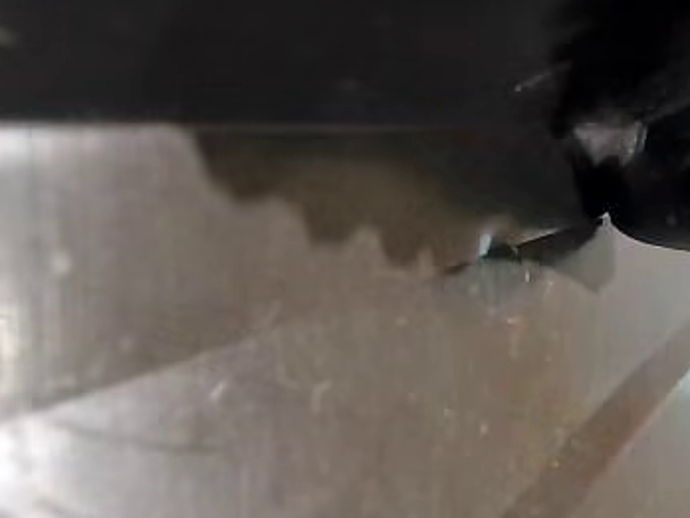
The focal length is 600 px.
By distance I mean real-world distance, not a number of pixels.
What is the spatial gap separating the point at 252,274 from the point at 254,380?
0.038 feet

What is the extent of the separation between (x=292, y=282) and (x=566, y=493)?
0.059 meters

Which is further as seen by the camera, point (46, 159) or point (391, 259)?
point (391, 259)

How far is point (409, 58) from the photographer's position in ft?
0.246

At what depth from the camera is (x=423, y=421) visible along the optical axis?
0.080 meters

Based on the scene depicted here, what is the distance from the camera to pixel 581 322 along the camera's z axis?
0.349 ft

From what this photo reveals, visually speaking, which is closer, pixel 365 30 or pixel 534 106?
pixel 365 30

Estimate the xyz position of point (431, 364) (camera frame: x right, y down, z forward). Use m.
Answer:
(0.012, 0.015, 0.083)

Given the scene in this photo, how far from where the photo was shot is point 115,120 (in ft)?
0.210

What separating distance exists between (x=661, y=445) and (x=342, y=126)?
0.289 feet

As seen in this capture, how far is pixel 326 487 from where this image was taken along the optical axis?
0.070 metres

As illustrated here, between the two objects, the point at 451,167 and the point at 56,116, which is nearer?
the point at 56,116

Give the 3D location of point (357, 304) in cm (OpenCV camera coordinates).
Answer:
(0.2, 0.6, 7.8)

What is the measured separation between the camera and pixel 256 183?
0.072 metres

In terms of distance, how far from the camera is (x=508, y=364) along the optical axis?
0.303 feet

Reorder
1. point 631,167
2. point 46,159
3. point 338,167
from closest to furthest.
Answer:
point 46,159 → point 338,167 → point 631,167

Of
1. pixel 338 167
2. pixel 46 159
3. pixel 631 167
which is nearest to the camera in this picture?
pixel 46 159

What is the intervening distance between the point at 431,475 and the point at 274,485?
0.023m

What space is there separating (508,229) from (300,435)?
0.049 m

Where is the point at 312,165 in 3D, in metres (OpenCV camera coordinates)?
(-0.004, -0.012, 0.078)

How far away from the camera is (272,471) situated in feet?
0.220

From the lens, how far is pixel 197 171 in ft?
0.224

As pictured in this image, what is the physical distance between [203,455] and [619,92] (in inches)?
3.38
